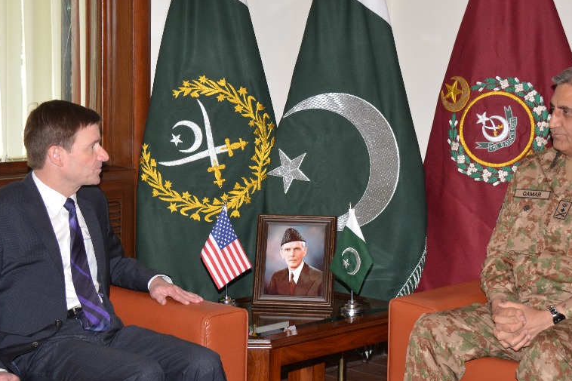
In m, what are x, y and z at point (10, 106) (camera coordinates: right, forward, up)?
(-0.98, 3.07, 0.30)

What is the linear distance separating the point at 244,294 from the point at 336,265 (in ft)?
1.95

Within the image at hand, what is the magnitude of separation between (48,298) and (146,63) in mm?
1256

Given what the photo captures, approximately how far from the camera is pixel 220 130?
331cm

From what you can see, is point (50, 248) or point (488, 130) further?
point (488, 130)

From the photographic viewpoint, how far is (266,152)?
344cm

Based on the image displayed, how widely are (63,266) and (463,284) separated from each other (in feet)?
4.52

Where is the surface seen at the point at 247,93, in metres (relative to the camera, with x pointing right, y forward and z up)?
(-0.15, 3.36, 0.38)

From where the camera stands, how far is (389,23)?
3.53 meters

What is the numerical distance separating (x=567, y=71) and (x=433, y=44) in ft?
4.07

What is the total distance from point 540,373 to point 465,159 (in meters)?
1.34

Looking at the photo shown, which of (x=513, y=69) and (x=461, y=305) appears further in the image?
(x=513, y=69)

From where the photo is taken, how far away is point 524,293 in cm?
269

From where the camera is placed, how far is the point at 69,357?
90.4 inches

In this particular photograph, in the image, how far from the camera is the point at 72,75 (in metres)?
3.25

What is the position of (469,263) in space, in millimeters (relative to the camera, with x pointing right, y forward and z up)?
(759, 3491, -302)

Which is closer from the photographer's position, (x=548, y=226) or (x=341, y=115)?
(x=548, y=226)

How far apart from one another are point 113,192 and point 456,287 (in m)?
1.33

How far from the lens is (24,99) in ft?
10.2

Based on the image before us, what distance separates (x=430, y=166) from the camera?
3.61 metres

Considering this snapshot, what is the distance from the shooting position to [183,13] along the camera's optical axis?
3.27 metres
